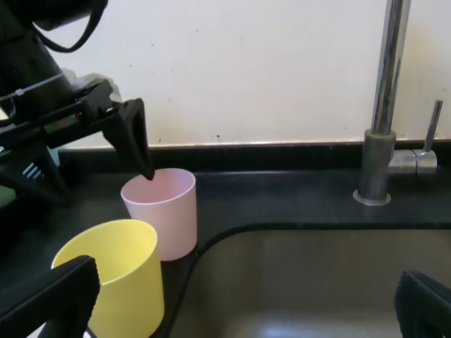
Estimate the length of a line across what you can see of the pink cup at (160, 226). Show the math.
Real size ≈ 10.0 cm
Edges: (157, 170), (162, 260)
Size in the image = √((162 − 157)² + (260 − 170)²) = 90 px
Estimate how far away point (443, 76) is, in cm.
43.2
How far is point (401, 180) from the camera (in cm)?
43.8
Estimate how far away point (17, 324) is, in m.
0.065
